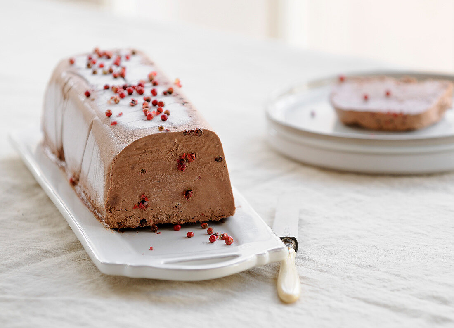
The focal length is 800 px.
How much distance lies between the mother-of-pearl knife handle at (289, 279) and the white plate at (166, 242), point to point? ~9.9cm
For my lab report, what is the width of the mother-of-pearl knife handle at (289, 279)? ~1.5cm
